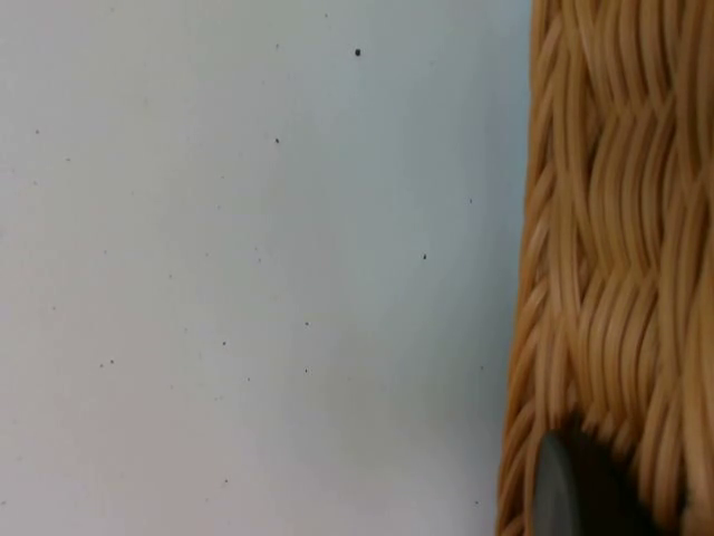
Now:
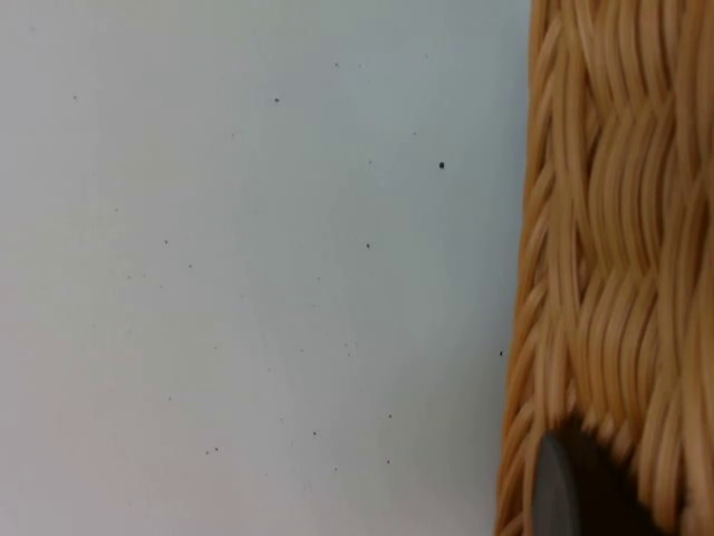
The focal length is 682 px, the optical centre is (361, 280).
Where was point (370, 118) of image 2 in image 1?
out of view
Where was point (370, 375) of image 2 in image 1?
[284, 281]
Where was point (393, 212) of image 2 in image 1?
[304, 104]
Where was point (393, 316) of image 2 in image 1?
[307, 218]
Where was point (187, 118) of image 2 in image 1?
out of view
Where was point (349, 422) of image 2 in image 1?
[263, 330]
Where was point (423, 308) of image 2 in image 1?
[340, 209]
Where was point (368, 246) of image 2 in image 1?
[277, 141]
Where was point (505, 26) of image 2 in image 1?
out of view
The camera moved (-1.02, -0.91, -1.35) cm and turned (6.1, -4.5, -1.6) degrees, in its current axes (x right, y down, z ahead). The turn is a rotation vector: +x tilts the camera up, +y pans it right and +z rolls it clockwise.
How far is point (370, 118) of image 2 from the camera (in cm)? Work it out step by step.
In image 1: out of view, so can't triangulate
Estimated depth ≈ 22.9 cm
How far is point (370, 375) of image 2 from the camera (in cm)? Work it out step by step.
In image 1: (284, 281)
Lens distortion: small
Without the rotation = (284, 281) rotated by (-6.1, 4.5, 1.6) degrees = (337, 352)
Parallax in x = 337 - 370 = -33 px
Pixels from centre = 337 - 361 = -24 px
Depth = (focal length * move right - pixels from centre * move ahead) / parallax = (682 * (-1.02) - (-24) * (-1.35)) / (-33) = (-695.64 - 32.4) / (-33) = -728.04 / (-33) = 22.1 cm
